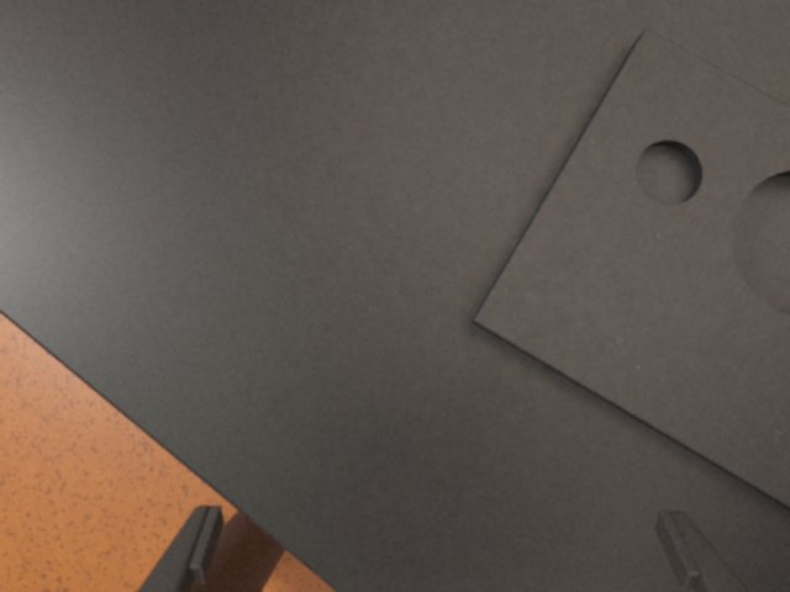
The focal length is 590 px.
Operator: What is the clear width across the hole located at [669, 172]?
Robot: 2.4 centimeters
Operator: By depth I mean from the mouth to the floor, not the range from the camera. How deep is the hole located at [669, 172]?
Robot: 0.6 centimeters
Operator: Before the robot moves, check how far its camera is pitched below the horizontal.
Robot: 85 deg
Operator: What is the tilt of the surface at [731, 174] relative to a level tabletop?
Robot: 0 deg
